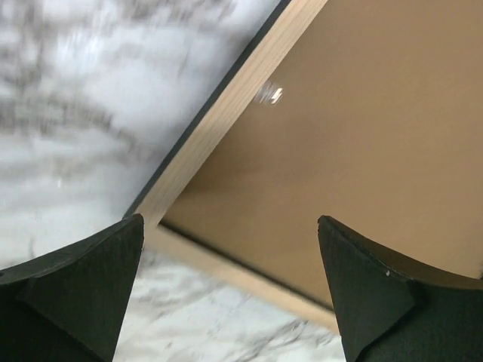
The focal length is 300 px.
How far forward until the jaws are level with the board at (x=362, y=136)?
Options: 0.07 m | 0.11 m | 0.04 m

0.07 m

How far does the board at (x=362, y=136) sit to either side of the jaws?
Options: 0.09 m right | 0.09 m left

0.09 m right

